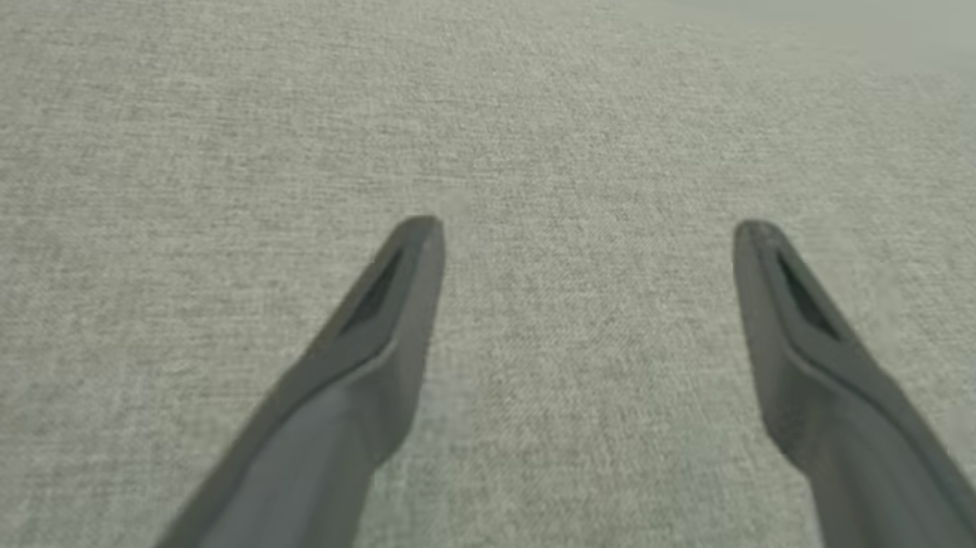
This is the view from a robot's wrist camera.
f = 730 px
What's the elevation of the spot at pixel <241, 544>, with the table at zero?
around 1.7 inches
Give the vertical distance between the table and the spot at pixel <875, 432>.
around 2.2 inches
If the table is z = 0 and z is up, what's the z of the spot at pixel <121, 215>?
around 0.0 inches
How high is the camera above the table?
around 4.3 inches
